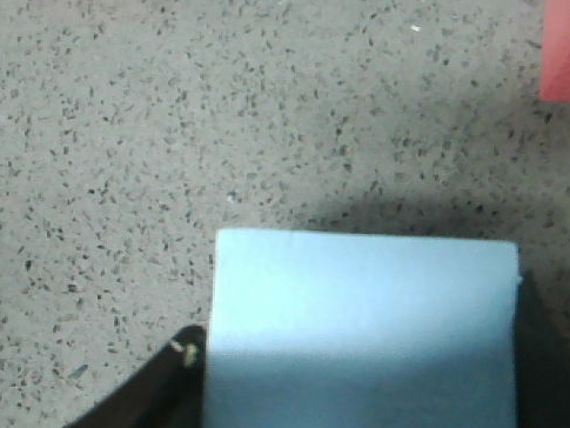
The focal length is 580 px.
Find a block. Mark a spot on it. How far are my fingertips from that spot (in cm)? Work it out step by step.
Where the fingertips would meet: at (357, 365), depth ≈ 11.7 cm
Block: at (361, 355), depth ≈ 10.4 cm
Ahead = object depth - fingertip depth = 10.4 - 11.7 = -1.3 cm
Right of the fingertips ≈ 0.0 cm
Down from the fingertips ≈ -0.5 cm
Distance = √(ahead² + right² + down²) = √((-1.3)² + 0.0² + (-0.5)²) = 1.4 cm
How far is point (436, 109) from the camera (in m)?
0.176
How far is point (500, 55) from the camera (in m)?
0.176
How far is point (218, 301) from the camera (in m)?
0.109
